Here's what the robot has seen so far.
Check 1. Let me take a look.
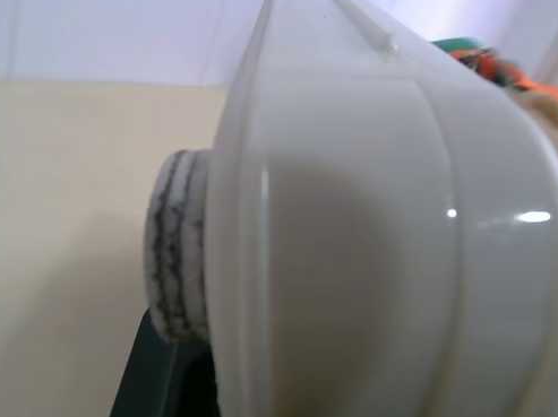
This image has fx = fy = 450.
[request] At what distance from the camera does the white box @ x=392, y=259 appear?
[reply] 5.3 cm
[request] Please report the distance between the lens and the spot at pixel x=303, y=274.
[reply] 5.2 cm
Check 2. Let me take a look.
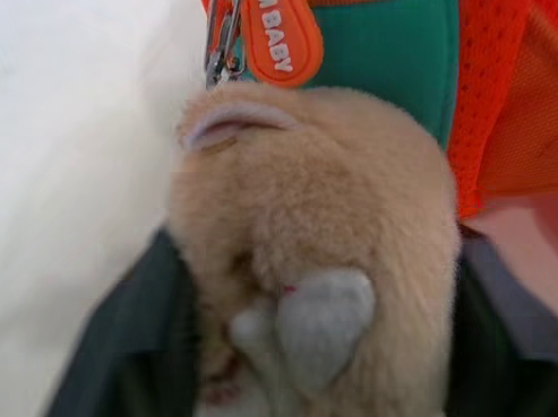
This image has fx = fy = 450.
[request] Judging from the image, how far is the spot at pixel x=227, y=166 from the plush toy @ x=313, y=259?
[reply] 2.1 cm
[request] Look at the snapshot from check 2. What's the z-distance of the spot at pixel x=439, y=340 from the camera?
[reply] 6.7 cm
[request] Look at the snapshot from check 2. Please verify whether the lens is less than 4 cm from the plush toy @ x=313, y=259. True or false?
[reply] false
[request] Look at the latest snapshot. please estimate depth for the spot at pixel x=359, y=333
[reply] 6.5 cm
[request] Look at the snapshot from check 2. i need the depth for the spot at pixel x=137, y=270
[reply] 7.3 cm
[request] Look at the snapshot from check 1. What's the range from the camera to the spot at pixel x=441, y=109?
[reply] 6.6 cm
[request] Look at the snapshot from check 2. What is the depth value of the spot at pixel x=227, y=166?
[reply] 7.4 cm
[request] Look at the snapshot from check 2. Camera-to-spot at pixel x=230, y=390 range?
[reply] 7.8 cm
